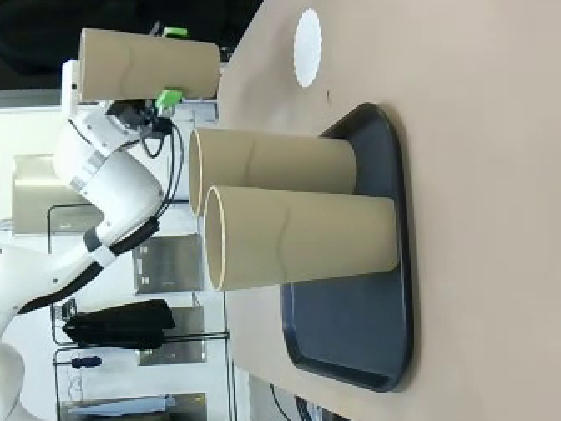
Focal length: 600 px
I need to know: is the tray at pixel column 358, row 334 nearer the camera than the spot at column 217, row 356 is? True or false?
true
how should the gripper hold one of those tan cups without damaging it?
grip it gently around the sides so it doesn't get crushed.
How far into the scene is the spot at column 167, row 281, counting from the camera? Use metres. Just the number.
4.25
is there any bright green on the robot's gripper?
yes, the gripper has bright green parts on it.
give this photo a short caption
robot arm moving tan cups at a table
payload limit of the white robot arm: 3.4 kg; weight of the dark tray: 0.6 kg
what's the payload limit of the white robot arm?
3.4 kg
